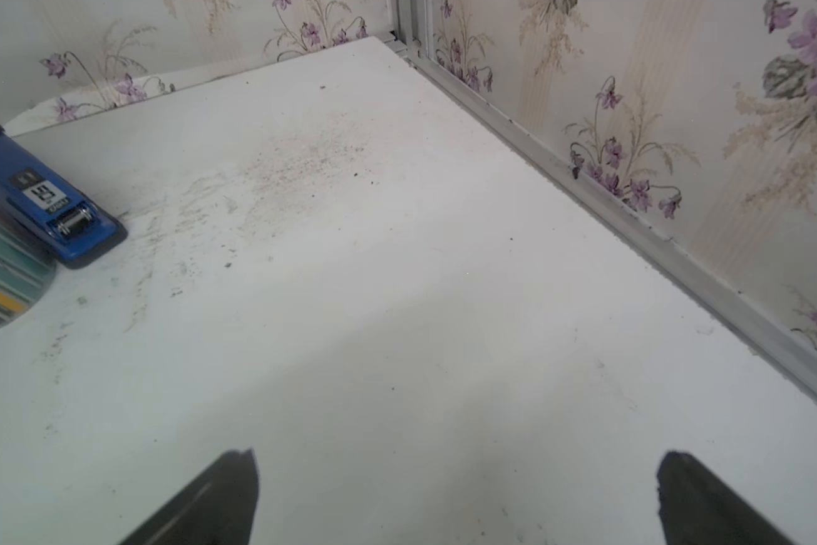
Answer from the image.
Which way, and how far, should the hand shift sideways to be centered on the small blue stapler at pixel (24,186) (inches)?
10.2 in to the left
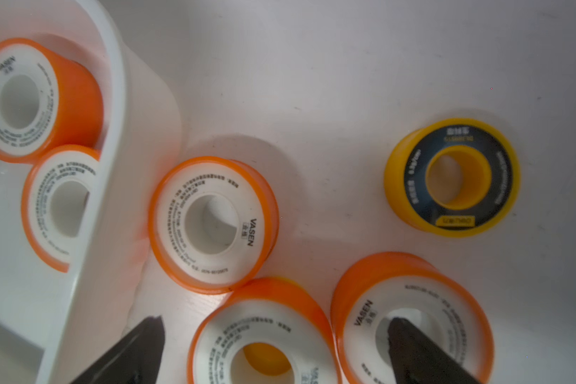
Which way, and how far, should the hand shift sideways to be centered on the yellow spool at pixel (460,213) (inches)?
3.7 in to the right
